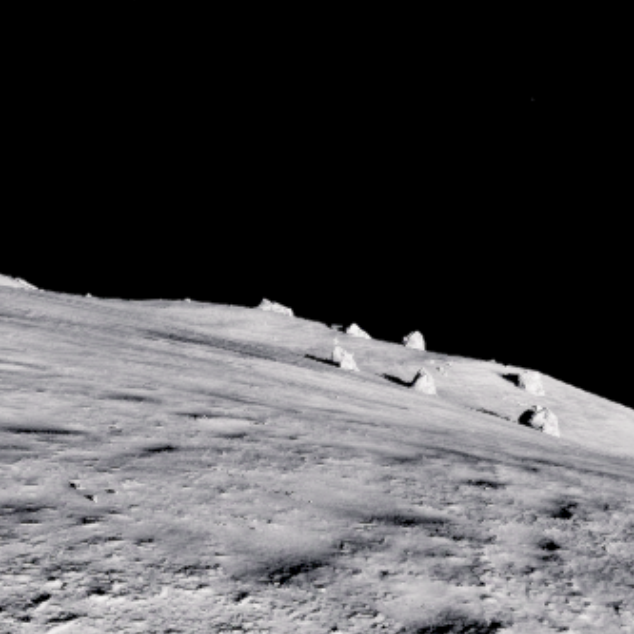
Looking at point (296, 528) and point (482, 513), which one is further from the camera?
point (482, 513)

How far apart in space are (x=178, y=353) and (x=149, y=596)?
44.4 ft

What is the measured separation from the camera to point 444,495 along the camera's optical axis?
6553 millimetres

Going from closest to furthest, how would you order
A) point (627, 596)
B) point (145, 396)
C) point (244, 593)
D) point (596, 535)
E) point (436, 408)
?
point (244, 593) < point (627, 596) < point (596, 535) < point (145, 396) < point (436, 408)

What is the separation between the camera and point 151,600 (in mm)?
3391

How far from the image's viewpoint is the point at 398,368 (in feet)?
231

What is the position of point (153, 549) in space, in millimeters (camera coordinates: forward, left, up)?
(4042, 1054, -1547)

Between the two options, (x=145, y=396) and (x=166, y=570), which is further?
(x=145, y=396)

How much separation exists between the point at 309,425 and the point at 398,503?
11.5 feet

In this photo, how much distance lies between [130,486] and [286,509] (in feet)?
4.43

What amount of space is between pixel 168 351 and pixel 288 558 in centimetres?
1300

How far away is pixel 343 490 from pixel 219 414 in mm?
3452

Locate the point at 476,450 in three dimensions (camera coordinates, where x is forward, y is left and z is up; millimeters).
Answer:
(10298, -2816, -2372)

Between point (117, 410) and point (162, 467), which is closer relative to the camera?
point (162, 467)

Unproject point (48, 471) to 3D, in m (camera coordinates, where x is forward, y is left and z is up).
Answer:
(5.47, 2.30, -1.37)

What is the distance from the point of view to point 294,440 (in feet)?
26.9

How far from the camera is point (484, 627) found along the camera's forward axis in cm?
361

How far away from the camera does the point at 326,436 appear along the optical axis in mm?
8756

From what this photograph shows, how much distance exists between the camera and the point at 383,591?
12.8ft

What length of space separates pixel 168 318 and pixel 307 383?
63052 millimetres

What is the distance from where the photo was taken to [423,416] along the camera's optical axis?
15.1 metres

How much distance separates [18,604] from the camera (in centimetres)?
323

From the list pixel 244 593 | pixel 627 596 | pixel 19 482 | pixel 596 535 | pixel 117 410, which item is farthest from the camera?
pixel 117 410
